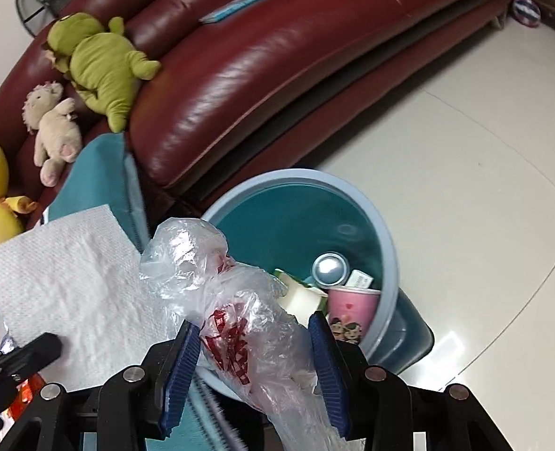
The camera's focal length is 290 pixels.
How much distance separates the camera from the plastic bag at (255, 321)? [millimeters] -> 89 millimetres
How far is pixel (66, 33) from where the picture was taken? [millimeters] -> 575 millimetres
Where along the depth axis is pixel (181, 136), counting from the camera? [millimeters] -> 536 millimetres
